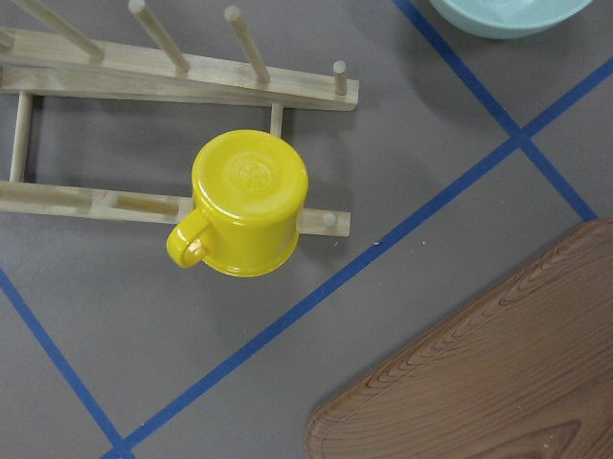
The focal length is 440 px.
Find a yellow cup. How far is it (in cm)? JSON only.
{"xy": [250, 181], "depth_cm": 24.8}
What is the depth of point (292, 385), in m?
0.346
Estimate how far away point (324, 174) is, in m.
0.350
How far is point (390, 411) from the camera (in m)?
0.327
